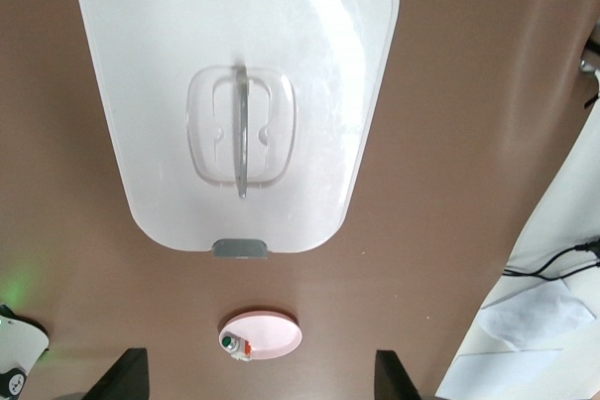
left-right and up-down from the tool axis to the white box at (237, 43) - Left: 27 mm, up: 191 mm
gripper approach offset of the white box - 150 mm
